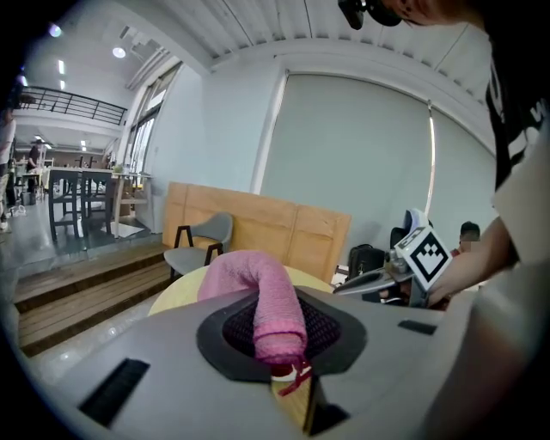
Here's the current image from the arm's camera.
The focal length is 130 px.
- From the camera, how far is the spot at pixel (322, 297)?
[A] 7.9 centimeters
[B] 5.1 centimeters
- [A]
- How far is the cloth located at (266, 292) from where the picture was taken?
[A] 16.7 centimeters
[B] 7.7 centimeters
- [B]
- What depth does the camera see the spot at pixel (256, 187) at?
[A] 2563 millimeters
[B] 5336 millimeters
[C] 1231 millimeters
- [C]
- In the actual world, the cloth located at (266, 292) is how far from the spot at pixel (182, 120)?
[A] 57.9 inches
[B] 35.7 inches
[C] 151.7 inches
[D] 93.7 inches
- [D]
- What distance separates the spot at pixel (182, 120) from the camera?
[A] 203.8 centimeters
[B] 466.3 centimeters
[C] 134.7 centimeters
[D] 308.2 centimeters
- [C]
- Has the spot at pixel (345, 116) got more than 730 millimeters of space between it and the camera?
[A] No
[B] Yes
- [B]
